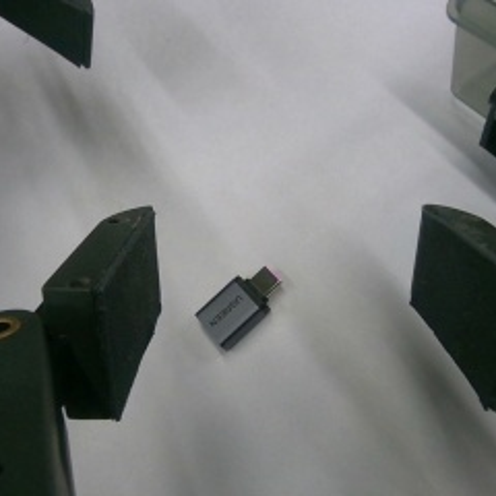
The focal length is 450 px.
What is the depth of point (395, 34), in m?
0.169
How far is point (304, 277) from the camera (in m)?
0.138
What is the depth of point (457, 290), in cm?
8.8
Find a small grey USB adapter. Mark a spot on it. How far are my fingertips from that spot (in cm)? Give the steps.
Where the fingertips would meet: at (290, 282), depth ≈ 11.2 cm
Small grey USB adapter: at (232, 313), depth ≈ 13.2 cm
Ahead = object depth - fingertip depth = 13.2 - 11.2 = 2.0 cm
Right of the fingertips ≈ -1.5 cm
Down from the fingertips ≈ 1.0 cm
Straight-line distance = √(ahead² + right² + down²) = √(2.0² + (-1.5)² + 1.0²) = 2.7 cm
